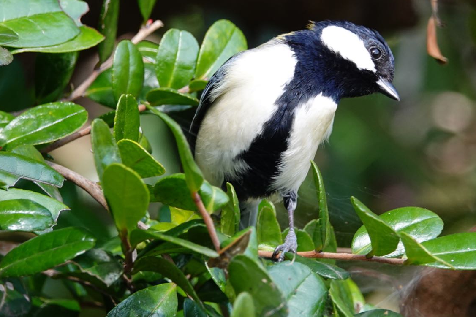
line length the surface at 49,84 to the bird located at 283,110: 8 centimetres
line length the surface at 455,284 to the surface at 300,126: 8 centimetres
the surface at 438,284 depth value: 38 centimetres
